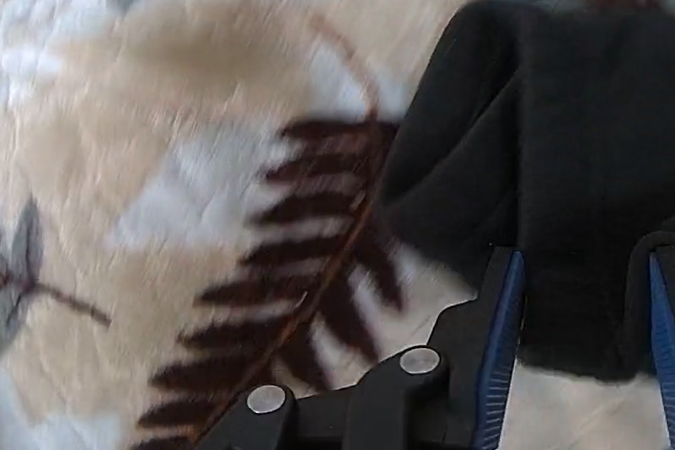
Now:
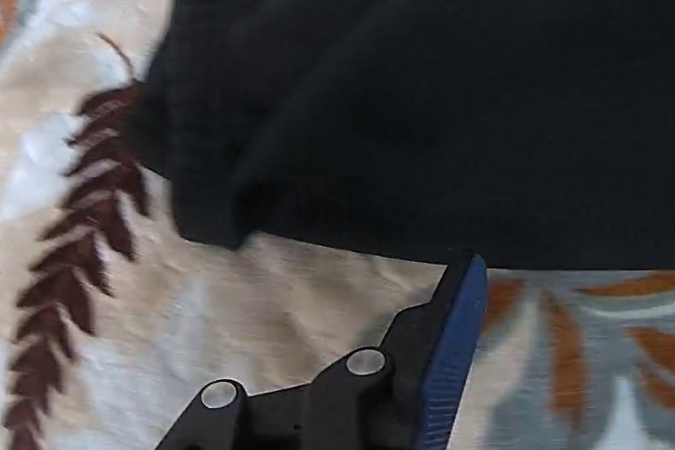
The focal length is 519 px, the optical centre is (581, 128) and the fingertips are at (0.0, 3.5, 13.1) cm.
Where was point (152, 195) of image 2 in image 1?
[409, 286]
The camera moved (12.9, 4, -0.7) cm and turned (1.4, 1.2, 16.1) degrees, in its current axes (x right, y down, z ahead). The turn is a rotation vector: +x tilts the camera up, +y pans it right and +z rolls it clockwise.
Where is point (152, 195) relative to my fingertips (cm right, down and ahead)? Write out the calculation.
Match in image 1: (409, 286)
Lens distortion: too large to triangulate
Estimated depth: about 15.0 cm
Right of the camera: about -16.7 cm
Down from the camera: about 2.6 cm
Offset = (right, down, depth) - fingertips = (-16.7, 2.6, 15.0) - (0.0, 3.5, 13.1) = (-16.7, -0.9, 1.9) cm
Between the fingers? no
